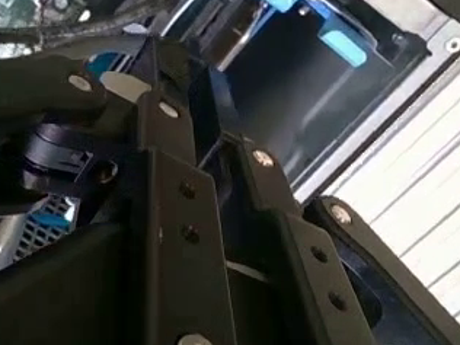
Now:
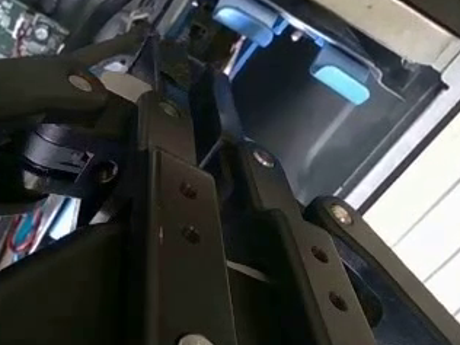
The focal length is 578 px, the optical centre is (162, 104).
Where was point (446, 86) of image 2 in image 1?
[429, 53]
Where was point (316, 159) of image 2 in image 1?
[313, 119]
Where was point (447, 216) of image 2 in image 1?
[415, 203]
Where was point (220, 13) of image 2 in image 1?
out of view
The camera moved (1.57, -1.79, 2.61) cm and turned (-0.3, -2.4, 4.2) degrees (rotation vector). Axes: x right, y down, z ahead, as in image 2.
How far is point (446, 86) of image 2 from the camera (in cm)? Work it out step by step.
In image 1: (429, 53)
Lens distortion: small
Corrected for the turn = (429, 53) rotated by (0.3, 2.4, -4.2) degrees = (454, 28)
Shift in y = 28 − 86 = -58 px
Pixels from centre = 28 − 104 = -76 px
Depth = (focal length × move down − pixels from centre × move ahead) / shift = (578 × (-1.79) − (-76) × 2.61) / (-58) = (-1034.62 − (-198.36)) / (-58) = -836.26 / (-58) = 14.4 cm
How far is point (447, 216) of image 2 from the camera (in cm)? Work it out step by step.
In image 1: (415, 203)
Lens distortion: small
Corrected for the turn = (415, 203) rotated by (0.3, 2.4, -4.2) degrees = (451, 182)
Shift in y = 182 − 216 = -34 px
Pixels from centre = 182 − 104 = 78 px
Depth = (focal length × move down − pixels from centre × move ahead) / shift = (578 × (-1.79) − 78 × 2.61) / (-34) = (-1034.62 − 203.58) / (-34) = -1238.2 / (-34) = 36.4 cm
